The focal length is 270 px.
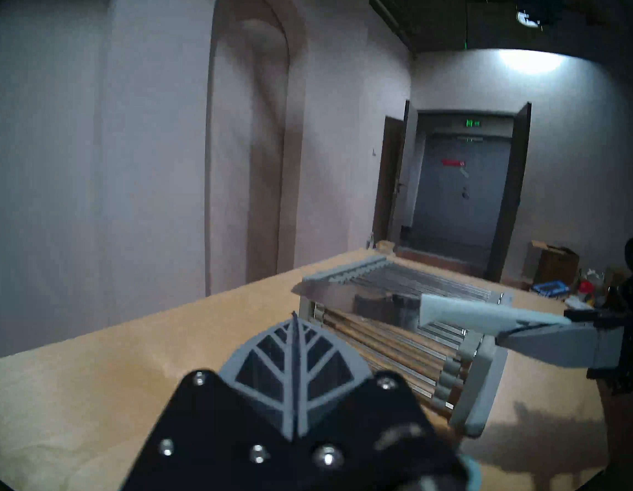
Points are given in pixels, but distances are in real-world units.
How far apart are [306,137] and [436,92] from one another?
2.926 metres

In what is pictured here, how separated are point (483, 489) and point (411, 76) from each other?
485.6cm

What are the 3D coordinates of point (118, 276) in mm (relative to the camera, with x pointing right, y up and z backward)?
(-918, -142, -1127)

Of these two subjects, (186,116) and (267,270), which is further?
(267,270)

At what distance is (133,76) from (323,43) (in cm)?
149.9

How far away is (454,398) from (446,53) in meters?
4.771

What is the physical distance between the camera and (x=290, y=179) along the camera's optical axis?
6.774ft

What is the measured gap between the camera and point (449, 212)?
529.6 cm

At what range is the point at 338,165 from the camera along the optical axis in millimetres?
2386

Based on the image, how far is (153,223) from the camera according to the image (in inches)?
47.94

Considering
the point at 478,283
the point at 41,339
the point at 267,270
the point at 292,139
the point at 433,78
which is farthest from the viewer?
the point at 433,78

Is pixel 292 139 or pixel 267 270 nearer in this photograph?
pixel 292 139

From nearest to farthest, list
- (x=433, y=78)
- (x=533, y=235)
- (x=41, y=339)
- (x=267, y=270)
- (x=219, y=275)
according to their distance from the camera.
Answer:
(x=41, y=339) → (x=219, y=275) → (x=267, y=270) → (x=533, y=235) → (x=433, y=78)

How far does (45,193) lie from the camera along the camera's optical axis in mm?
925

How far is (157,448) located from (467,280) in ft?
2.569

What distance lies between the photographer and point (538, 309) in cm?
53.7

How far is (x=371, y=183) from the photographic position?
3.492m

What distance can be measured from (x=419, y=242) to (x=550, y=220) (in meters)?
2.346

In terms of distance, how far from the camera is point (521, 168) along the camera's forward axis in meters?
2.612

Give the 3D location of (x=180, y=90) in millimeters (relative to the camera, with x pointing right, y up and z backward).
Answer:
(-652, 751, -1179)

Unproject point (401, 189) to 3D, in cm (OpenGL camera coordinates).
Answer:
(117.8, 76.9, -371.2)

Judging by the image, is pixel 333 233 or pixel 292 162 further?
pixel 333 233

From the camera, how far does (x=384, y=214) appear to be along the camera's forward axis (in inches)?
156.38
